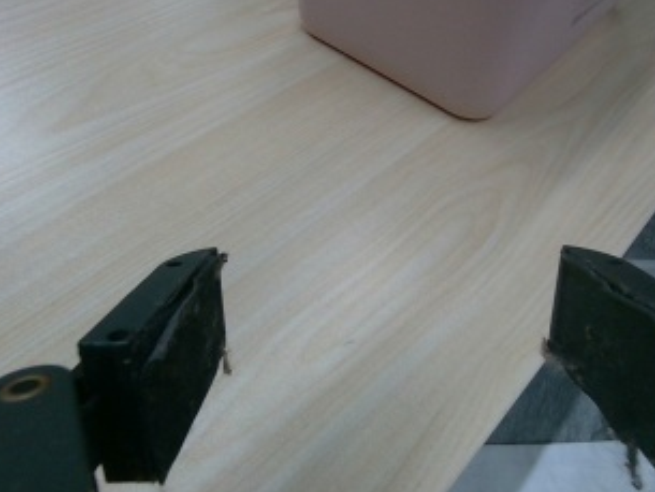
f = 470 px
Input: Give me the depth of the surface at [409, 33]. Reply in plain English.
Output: It's roughly 24.0cm from the lens.
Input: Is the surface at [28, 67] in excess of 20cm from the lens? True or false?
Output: True.
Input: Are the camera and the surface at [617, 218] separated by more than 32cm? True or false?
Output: False.
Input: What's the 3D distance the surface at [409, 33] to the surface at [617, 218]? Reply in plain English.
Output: Looks like 14.0cm.
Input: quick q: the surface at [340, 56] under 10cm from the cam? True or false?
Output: False.
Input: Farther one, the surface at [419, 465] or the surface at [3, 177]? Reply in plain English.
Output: My answer is the surface at [3, 177].
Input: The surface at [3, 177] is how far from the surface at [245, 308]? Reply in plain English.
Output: About 13.5cm, straight-line.
